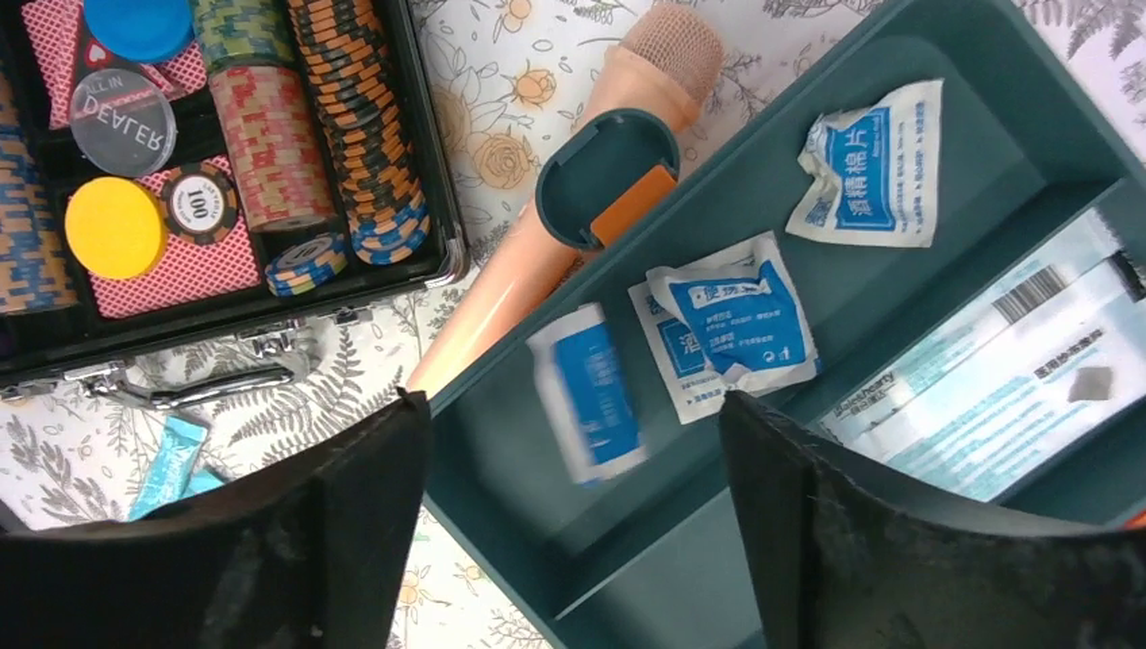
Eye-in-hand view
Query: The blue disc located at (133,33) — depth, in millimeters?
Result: 276 mm
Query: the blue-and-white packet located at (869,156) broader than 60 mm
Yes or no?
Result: No
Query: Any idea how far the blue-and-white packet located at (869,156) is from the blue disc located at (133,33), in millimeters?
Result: 330 mm
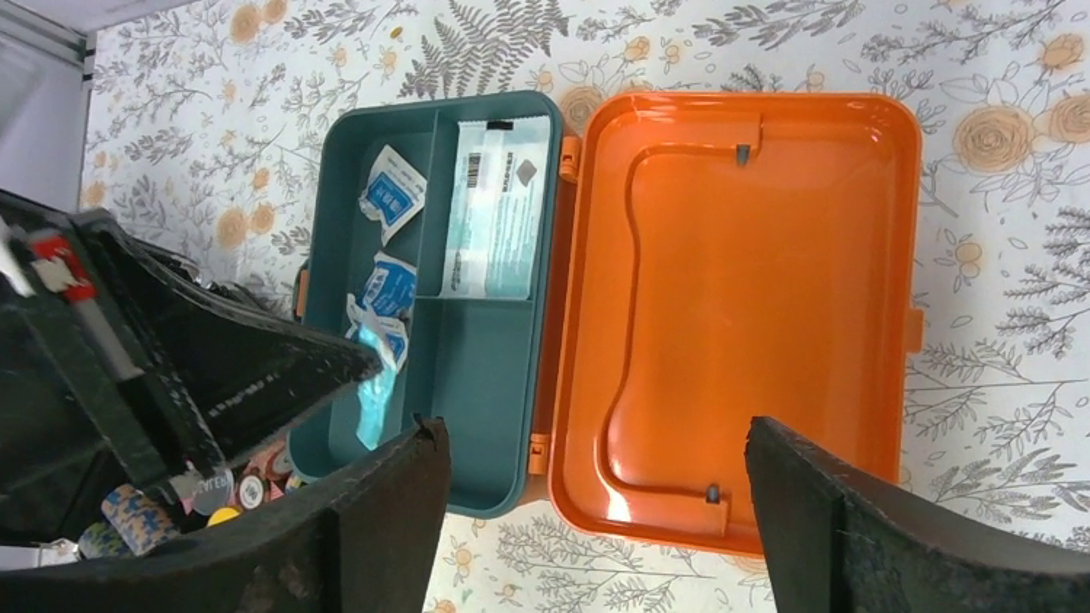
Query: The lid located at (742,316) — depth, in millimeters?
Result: 315 mm
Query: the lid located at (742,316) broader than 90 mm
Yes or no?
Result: Yes
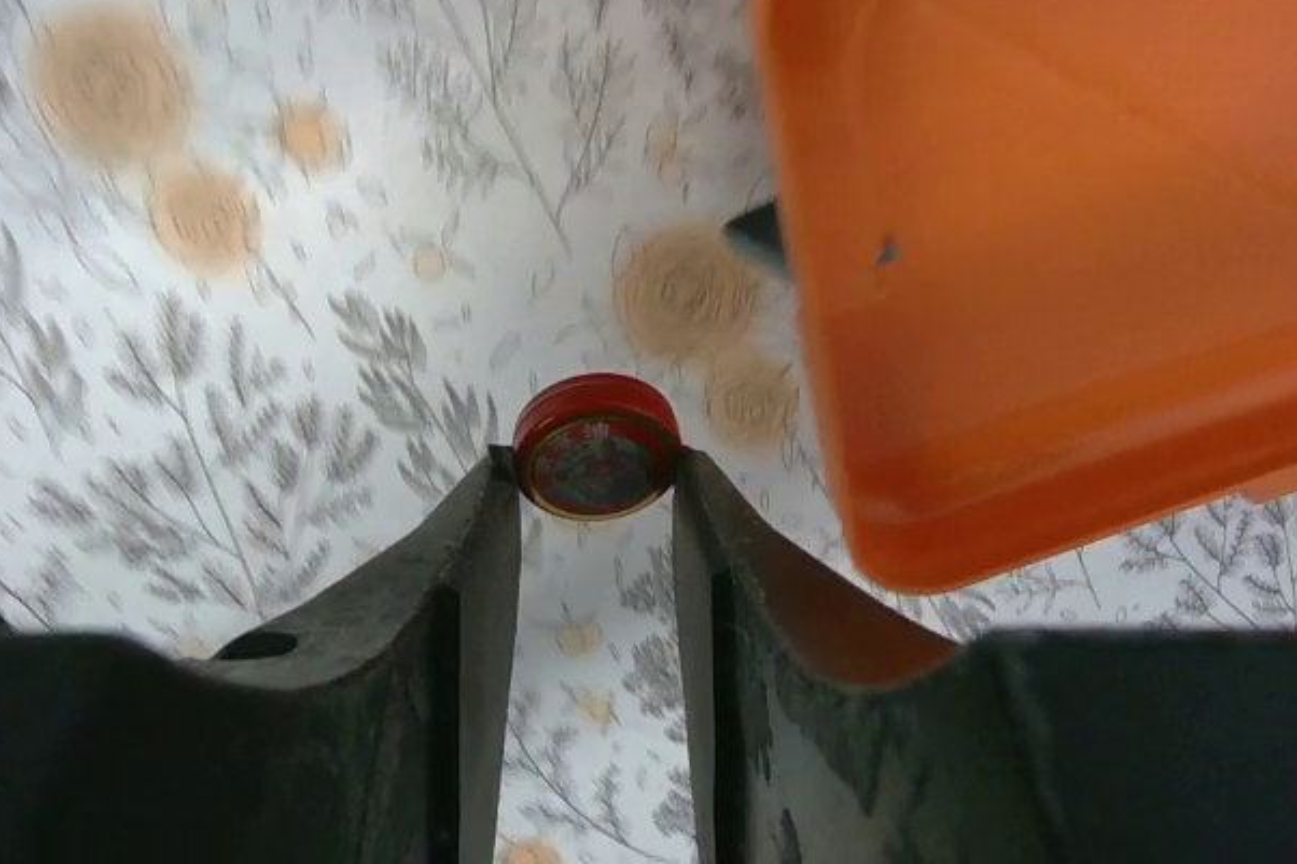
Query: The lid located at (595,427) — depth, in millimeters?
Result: 135 mm
